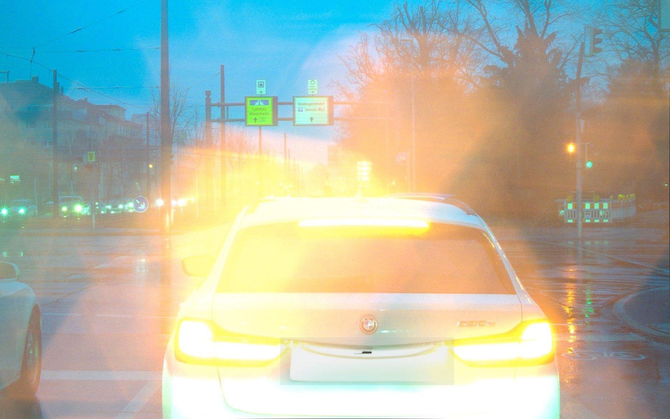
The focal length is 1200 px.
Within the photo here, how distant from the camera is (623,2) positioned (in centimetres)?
1648

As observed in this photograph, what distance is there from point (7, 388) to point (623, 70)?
11159 millimetres

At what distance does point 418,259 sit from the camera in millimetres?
4886

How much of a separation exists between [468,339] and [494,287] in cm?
25

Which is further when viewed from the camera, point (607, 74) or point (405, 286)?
point (607, 74)

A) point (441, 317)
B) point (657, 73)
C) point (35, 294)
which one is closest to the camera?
point (441, 317)

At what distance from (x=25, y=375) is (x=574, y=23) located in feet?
35.2

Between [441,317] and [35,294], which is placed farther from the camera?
[35,294]

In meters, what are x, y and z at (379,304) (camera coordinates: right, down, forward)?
(0.19, 0.40, 4.89)

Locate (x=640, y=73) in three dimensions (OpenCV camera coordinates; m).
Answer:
(4.25, -1.80, 16.52)

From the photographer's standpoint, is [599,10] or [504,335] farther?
[599,10]

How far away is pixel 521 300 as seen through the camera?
4.88 metres

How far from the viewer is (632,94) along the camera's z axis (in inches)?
650

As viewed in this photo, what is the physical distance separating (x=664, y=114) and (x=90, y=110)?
3527 centimetres

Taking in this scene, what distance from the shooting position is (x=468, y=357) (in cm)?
490

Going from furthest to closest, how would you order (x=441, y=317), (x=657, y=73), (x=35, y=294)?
(x=657, y=73) > (x=35, y=294) > (x=441, y=317)

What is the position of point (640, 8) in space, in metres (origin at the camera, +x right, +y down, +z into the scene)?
(4.23, -2.68, 16.44)

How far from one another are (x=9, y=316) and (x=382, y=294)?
12.4 ft

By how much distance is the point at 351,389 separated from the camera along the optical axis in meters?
4.89

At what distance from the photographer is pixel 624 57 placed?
1659 centimetres

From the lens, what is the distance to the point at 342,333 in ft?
15.9

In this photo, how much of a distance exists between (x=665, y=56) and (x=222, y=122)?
2126 inches

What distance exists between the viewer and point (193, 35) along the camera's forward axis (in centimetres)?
6851
